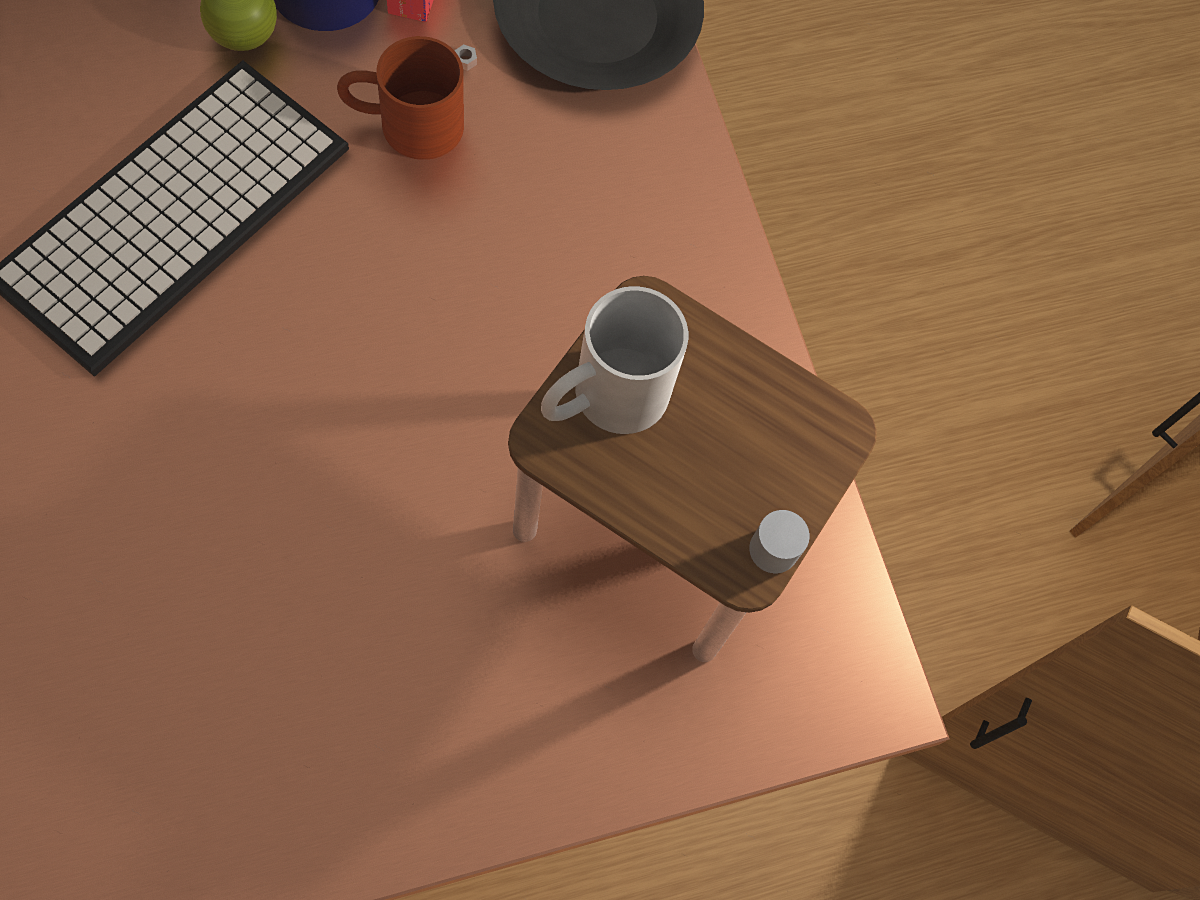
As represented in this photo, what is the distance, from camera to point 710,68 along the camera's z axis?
2.400 meters

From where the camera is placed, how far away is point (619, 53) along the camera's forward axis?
1292 mm

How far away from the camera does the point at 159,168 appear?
3.909ft

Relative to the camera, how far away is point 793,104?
238.7cm

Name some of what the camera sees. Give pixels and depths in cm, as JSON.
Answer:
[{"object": "mug", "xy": [416, 83], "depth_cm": 124.7}, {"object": "keyboard", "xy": [167, 216], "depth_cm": 117.8}]

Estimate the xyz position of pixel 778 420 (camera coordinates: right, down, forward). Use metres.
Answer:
(0.126, -0.021, 0.967)

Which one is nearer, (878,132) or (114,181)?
(114,181)

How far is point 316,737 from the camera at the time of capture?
1.043m

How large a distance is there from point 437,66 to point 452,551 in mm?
439

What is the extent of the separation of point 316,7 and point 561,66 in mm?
228

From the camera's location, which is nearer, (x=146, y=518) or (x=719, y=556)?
(x=719, y=556)

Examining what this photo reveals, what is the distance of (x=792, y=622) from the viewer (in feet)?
3.634

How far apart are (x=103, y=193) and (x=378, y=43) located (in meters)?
0.288

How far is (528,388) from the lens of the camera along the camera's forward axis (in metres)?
1.163

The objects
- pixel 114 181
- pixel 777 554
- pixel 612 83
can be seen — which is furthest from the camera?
pixel 612 83

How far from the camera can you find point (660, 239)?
1.227m

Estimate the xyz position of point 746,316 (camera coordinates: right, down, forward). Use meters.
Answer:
(0.129, -0.117, 1.206)

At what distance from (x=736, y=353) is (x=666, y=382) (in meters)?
0.110
